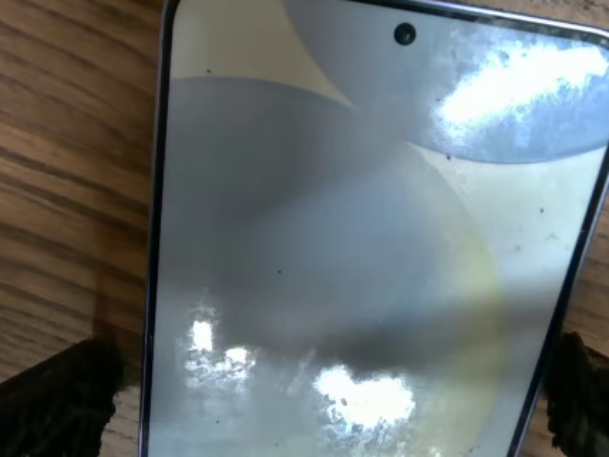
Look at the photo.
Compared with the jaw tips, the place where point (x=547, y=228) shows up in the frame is higher.
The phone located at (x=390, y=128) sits 2 in from the gripper's fingertips.
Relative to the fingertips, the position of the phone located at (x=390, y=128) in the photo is higher.
